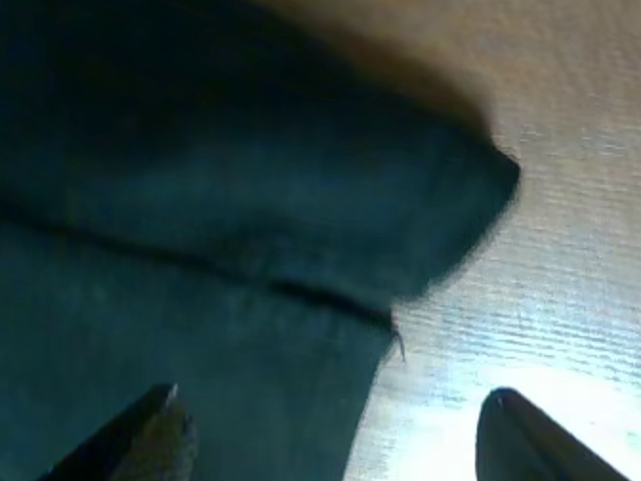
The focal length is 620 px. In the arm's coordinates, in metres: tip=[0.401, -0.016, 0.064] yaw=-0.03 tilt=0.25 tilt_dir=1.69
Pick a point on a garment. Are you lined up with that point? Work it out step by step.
Garment: pixel (84, 199)
Going straight down, the gripper lands at: (343, 270)
Gap right in the image ≈ -0.072 m
Gap up in the image ≈ 0.018 m
Image right, in the arm's axes = (cos(yaw), sin(yaw)) = (cos(-0.03), sin(-0.03)) = (1.000, -0.030)
Image up, in the arm's axes = (-sin(yaw), cos(yaw)) = (0.030, 1.000)
Move = gap right × image right + gap up × image up = -0.072 × (1.000, -0.030) + 0.018 × (0.030, 1.000) = (-0.071, 0.020) m
Target = tip + move = (0.401, -0.016) + (-0.071, 0.020) = (0.330, 0.004) m
Length of the move = √((-0.071)² + 0.020²) = 0.074 m
Lined up (within 0.02 m)? 0.074 ≥ 0.02, so no
